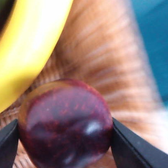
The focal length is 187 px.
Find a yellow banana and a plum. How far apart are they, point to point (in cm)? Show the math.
Yellow banana: at (8, 61), depth ≈ 14.0 cm
Plum: at (65, 128), depth ≈ 9.3 cm
Difference across the image ≈ 5.7 cm
Depth difference = 14.0 - 9.3 = 4.7 cm
Straight-line distance = √(difference across the image² + depth difference²) = √(5.7² + 4.7²) = 7.4 cm
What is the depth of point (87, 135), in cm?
9.4
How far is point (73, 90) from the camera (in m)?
0.10
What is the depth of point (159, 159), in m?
0.07
